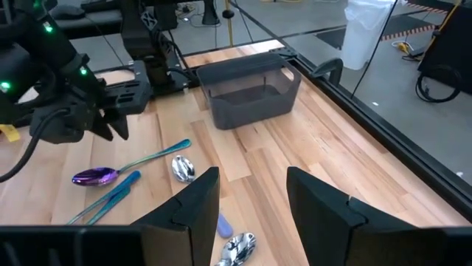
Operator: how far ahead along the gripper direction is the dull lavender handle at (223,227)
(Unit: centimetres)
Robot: Close to 17.4 cm.
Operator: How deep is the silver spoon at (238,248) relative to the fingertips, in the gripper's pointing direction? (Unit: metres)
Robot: About 0.138 m along the axis.
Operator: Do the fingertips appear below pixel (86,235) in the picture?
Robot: No.
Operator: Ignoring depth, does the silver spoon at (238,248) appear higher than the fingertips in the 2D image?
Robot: No.
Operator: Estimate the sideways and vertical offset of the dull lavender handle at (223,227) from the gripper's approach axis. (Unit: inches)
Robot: The gripper should go 1.0 in left and 7.3 in down.
